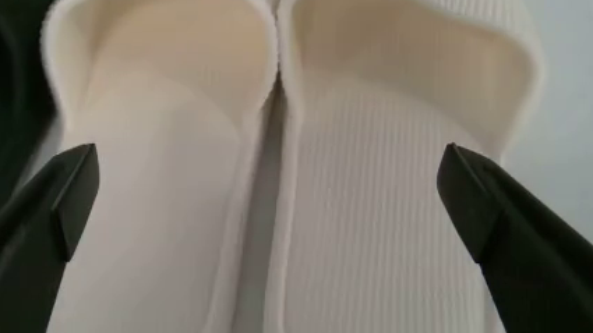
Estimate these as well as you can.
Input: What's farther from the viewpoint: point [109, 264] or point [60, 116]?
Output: Point [60, 116]
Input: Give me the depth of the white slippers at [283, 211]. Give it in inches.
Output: 8.1 inches
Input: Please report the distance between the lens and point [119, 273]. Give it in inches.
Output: 8.0 inches
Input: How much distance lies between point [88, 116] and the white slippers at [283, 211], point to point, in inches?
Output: 4.7 inches
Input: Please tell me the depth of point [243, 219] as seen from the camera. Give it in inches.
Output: 8.5 inches
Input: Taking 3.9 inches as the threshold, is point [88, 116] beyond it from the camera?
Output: Yes
